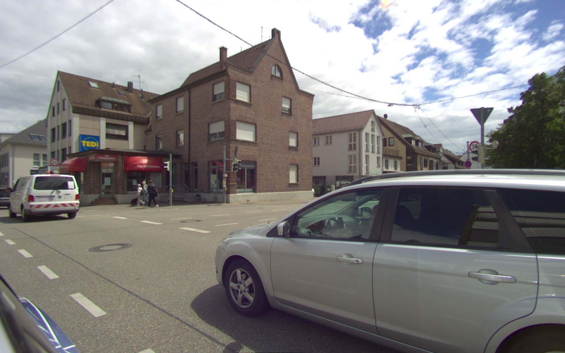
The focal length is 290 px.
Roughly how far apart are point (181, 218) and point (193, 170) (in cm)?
1287

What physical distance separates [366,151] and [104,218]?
2936cm

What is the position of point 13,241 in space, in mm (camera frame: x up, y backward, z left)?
(-1646, -7553, 6805)

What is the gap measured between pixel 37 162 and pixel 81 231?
51406 millimetres

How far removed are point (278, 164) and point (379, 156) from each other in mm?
18418

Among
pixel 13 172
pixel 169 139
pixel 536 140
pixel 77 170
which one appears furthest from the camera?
pixel 13 172

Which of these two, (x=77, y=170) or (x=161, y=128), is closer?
(x=77, y=170)

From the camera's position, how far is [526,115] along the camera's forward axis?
33620mm

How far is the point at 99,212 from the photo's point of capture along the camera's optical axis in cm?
1672

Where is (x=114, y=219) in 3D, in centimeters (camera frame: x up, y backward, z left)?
(-184, -1266, 708)

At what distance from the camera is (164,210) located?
17221mm

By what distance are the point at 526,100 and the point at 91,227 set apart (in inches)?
1762

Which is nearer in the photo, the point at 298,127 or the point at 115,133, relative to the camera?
the point at 298,127

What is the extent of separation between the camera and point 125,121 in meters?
37.5

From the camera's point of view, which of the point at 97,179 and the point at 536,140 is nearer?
the point at 97,179

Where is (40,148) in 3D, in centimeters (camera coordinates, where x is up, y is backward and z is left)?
(431, -4840, 3914)

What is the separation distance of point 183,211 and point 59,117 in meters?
31.9

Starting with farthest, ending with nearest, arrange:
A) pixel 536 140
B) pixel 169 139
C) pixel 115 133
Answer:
pixel 115 133
pixel 536 140
pixel 169 139

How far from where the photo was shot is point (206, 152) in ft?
76.8

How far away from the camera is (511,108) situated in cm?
3586

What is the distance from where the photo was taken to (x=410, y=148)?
153 feet

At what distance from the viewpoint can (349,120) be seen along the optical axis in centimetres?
3759

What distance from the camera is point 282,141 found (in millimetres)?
25906
